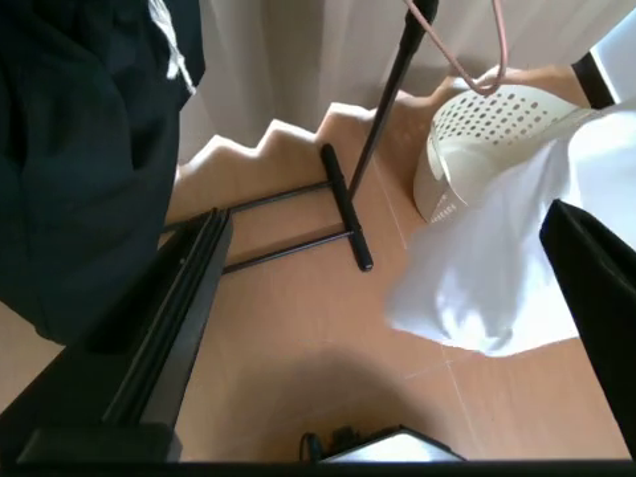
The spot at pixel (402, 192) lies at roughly 138 cm from the camera.
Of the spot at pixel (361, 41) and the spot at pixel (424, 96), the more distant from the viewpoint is the spot at pixel (424, 96).
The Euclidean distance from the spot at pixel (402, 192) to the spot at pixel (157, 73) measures 100 cm.
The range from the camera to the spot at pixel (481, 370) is 120 cm.
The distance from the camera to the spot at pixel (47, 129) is 36 cm.
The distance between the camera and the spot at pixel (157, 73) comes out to 49 cm.
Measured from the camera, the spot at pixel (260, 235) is 133 cm away.
